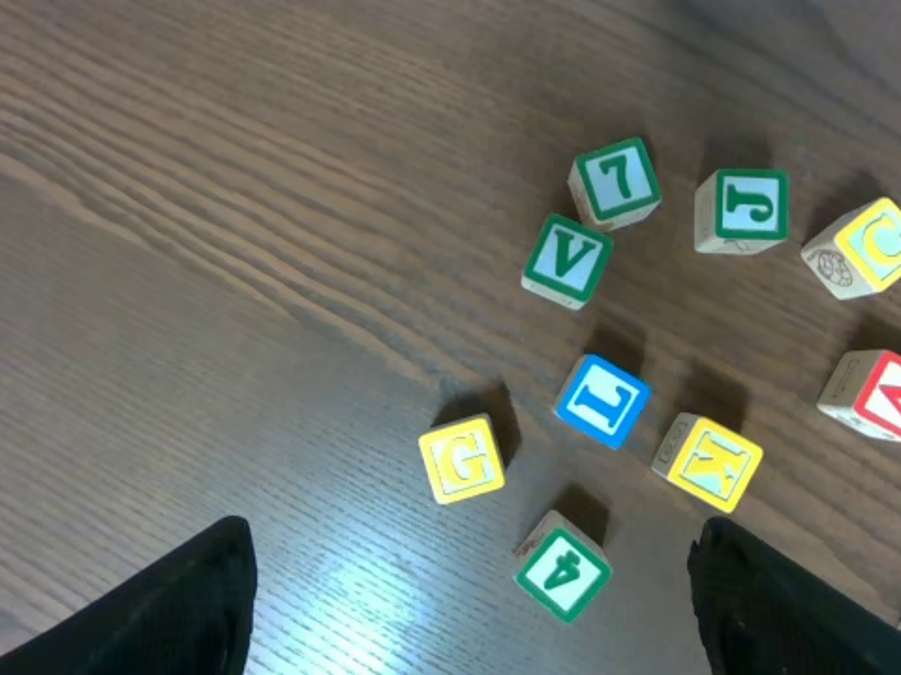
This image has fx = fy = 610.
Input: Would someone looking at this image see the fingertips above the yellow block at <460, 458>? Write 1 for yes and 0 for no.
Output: 0.
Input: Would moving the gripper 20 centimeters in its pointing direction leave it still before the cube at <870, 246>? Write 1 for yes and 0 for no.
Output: 0
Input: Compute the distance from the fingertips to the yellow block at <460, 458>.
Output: 16.1 centimeters.
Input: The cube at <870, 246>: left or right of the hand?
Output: Right.
